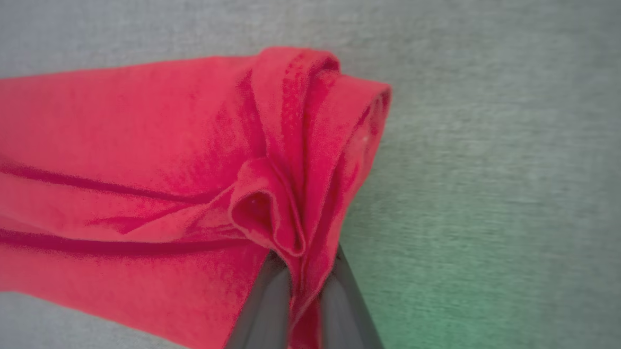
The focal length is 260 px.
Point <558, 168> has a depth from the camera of 83 millimetres.
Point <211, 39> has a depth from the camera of 104 millimetres.
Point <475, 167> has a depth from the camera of 87 millimetres.
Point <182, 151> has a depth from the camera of 101 millimetres.
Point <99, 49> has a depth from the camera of 115 millimetres.
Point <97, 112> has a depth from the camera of 111 millimetres.
